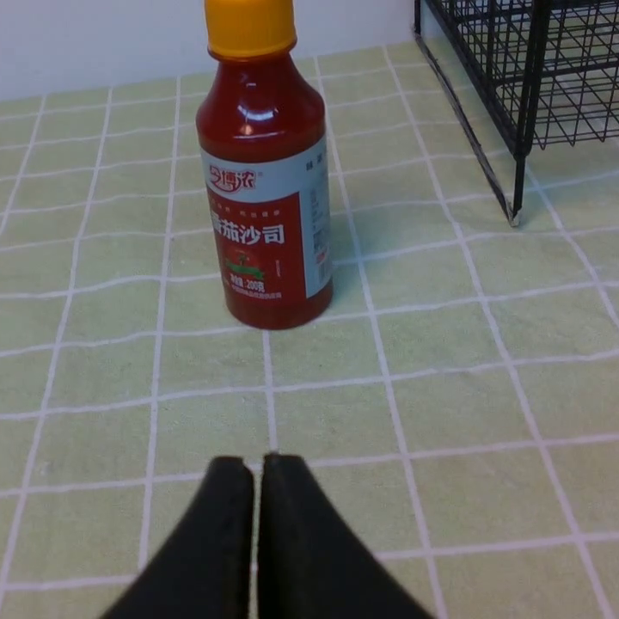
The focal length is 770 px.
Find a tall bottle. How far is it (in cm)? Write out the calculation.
Pixel: (260, 114)
Opposite edges: (204, 167), (327, 159)
Apparent size = sqrt((327 - 204)^2 + (167 - 159)^2) = 123 px
Physical size: about 4.9 cm
Distance from the camera = focal length * physical size / apparent size = 770 * 4.9 / 123 = 30.7 cm
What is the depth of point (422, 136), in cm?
45.6
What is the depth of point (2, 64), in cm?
55.2
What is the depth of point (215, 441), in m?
0.30
